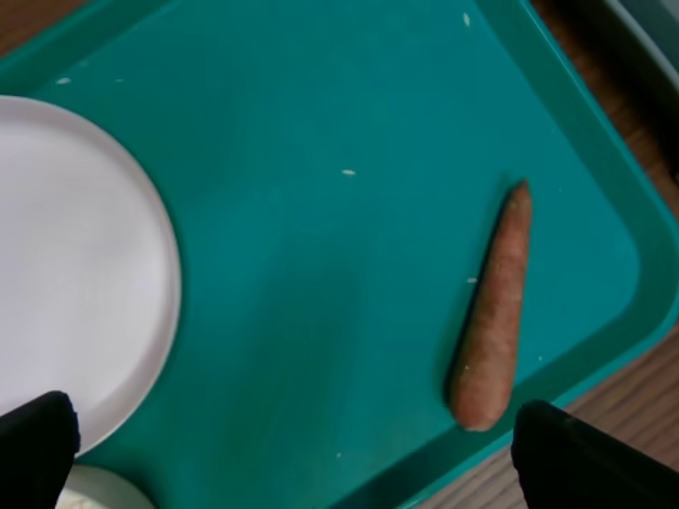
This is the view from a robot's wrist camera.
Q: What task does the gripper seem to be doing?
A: It seems to be getting ready to pick up a food item from the tray, perhaps to put it on the plate.
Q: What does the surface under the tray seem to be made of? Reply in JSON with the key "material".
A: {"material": "wood"}
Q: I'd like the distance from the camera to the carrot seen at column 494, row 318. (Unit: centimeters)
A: Approximately 22.9cm.
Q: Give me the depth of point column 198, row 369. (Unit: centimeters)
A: Approximately 23.8cm.
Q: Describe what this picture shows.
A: A carrot lies on a teal tray beside a round white plate, with part of a pale container at the bottom left and dark gripper fingers at the lower corners.
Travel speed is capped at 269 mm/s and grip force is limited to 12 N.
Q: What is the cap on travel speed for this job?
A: The travel speed is capped at 269 mm/s.
